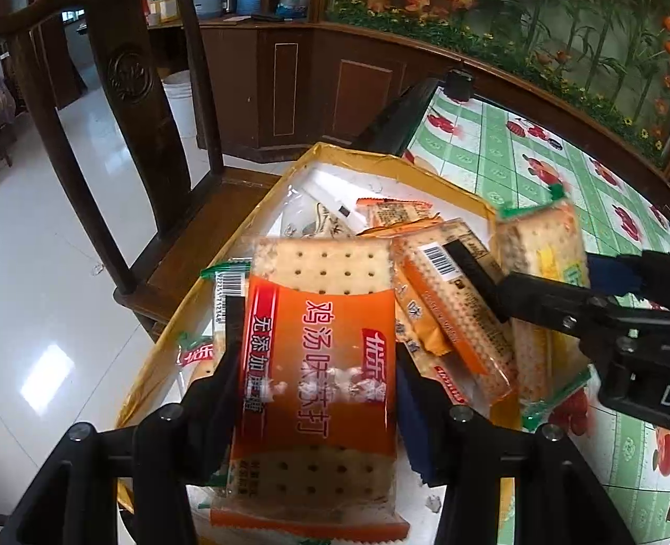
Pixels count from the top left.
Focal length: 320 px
how much deeper in the frame is the shallow yellow-rimmed cardboard tray at (270,200) than the barcode at (440,261)
Measure in m.
0.033 m.
Give me the depth of the dark carved wooden chair at (130,97). Measure in m.
0.374 m.
How far apart, point to point, are the shallow yellow-rimmed cardboard tray at (270,200) and the spot at (180,124) in m?
1.790 m.
